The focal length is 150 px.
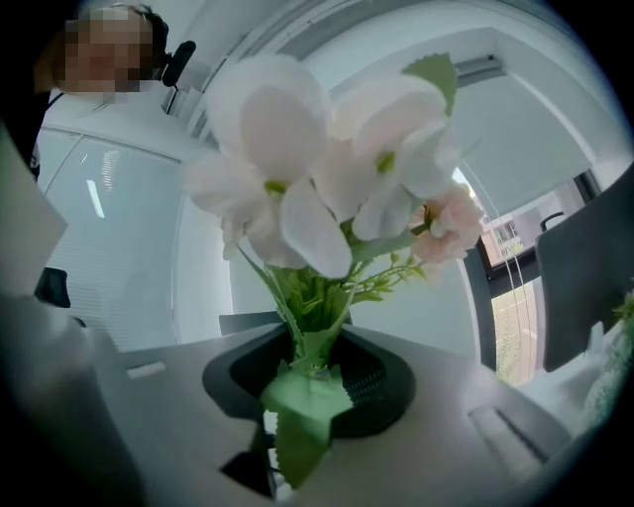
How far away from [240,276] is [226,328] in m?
0.356

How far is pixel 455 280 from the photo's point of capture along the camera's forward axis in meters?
0.299

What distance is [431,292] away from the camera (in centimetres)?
33.2

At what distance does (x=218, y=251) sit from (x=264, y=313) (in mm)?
866

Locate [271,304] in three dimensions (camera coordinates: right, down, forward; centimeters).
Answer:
(-21.2, 25.6, 67.5)

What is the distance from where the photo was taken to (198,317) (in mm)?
781

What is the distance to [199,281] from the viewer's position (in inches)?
34.25

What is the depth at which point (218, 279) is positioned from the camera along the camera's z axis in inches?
38.07

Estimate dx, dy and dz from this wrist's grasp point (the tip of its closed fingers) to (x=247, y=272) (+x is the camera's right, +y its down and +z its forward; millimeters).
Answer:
(-414, 81, 750)

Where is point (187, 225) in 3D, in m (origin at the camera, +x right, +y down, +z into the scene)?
(-0.975, -0.193, 0.920)

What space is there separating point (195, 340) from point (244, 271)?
1.838 feet

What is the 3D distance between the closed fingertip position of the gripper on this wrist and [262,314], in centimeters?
40.7

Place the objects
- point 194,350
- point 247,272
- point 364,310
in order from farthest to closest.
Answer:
point 247,272, point 364,310, point 194,350

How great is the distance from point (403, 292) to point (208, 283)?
1.140 m

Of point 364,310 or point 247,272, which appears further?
point 247,272

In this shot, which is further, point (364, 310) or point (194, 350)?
point (364, 310)

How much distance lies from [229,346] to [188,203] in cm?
140.7

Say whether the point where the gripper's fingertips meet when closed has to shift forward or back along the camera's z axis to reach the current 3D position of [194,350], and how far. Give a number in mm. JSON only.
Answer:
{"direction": "back", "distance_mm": 54}

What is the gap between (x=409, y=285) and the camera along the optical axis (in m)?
0.368

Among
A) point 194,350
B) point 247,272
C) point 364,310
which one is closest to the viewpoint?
point 194,350

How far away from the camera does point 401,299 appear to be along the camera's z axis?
0.376 m

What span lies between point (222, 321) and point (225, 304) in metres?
0.314

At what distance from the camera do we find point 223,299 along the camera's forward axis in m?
0.942

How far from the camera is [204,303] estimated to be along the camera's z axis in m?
0.843

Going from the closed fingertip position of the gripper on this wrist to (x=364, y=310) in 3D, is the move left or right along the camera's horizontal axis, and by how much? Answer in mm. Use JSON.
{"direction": "right", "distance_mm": 156}

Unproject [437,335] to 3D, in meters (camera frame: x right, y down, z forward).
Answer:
(0.319, 0.224, 0.301)
